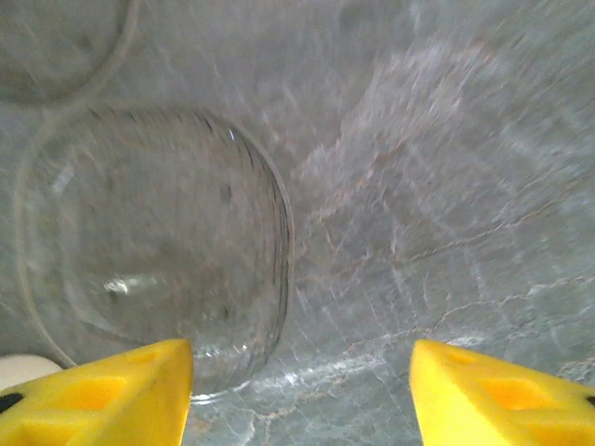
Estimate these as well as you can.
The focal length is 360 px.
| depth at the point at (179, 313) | 19.4 centimetres. |
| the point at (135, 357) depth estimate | 7.9 centimetres. |
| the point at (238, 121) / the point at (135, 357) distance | 12.0 centimetres. |
